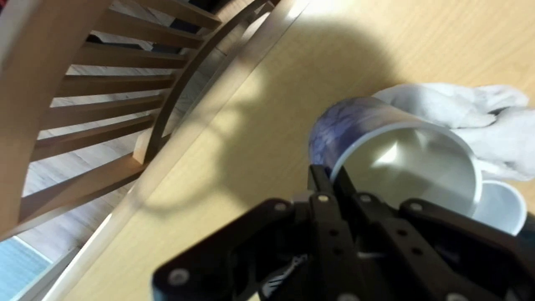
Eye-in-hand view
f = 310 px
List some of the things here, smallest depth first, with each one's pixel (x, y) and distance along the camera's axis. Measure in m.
- wooden chair: [40, 39]; 0.264 m
- white cup: [501, 206]; 0.302 m
- white glove: [503, 144]; 0.309 m

